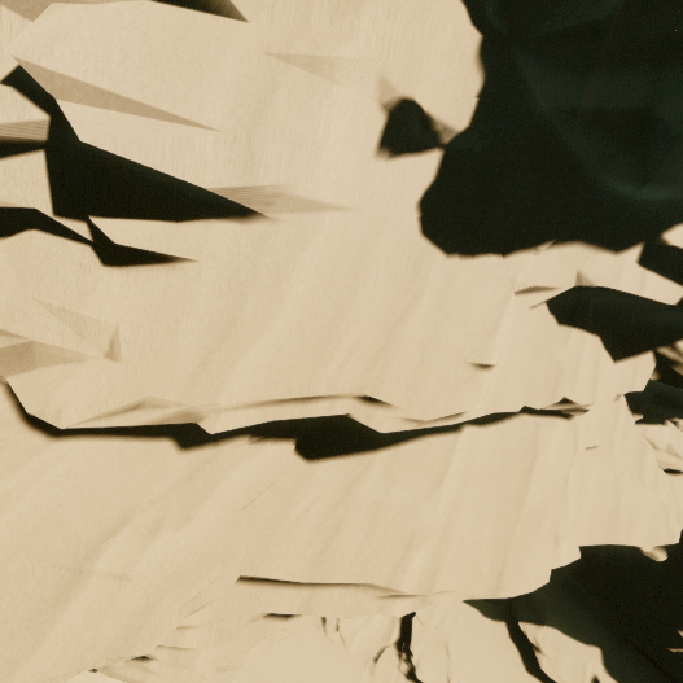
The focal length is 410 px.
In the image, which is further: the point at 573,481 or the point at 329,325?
the point at 573,481

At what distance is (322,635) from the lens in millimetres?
17648

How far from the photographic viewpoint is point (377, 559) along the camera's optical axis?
7.17 meters

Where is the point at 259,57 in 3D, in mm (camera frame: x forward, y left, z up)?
(4645, 930, 3262)

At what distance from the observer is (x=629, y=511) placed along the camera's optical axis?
9.25 m

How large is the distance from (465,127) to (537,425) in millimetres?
6734

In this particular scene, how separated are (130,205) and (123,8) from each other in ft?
6.49

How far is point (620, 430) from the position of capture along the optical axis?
1081 cm

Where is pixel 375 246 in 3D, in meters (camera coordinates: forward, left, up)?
(6.40, -0.54, 1.49)

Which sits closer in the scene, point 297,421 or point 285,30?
point 285,30

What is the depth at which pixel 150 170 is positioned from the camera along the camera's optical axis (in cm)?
492

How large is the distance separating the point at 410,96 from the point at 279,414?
4.93 metres

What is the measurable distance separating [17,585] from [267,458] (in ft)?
11.0

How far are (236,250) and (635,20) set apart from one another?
19.7 feet

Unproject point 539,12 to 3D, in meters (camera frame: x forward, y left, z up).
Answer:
(5.64, -2.84, 4.71)

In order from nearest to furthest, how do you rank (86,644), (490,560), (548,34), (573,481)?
(86,644) < (548,34) < (490,560) < (573,481)

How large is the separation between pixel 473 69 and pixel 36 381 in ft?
24.6

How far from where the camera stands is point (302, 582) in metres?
6.88

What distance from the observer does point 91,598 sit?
16.9ft

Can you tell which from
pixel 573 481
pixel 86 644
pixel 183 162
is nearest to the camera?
pixel 183 162

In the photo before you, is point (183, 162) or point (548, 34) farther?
point (548, 34)

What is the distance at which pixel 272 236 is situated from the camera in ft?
19.1

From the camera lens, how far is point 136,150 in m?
4.27
